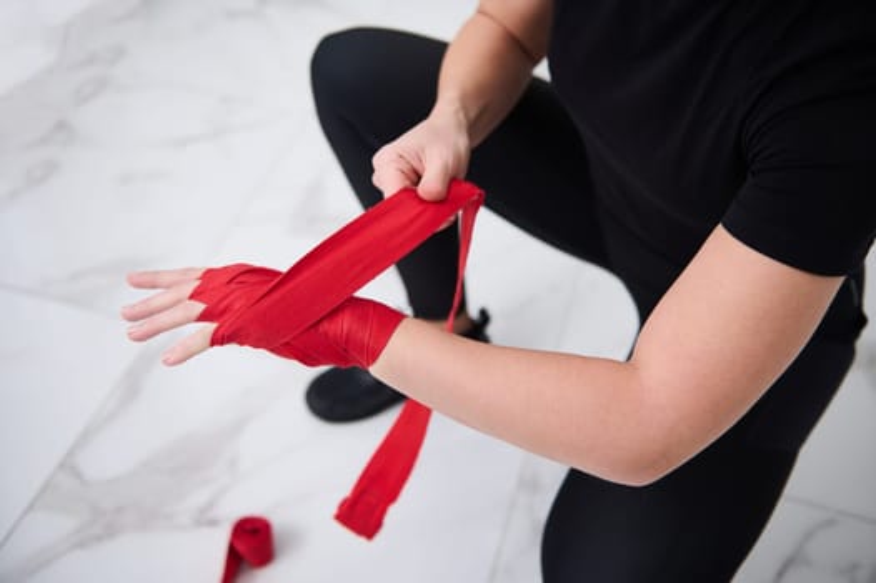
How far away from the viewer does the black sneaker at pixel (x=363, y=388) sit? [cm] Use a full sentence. The estimated depth of the black sneaker at pixel (x=363, y=388) from the camera is 155.2 cm.
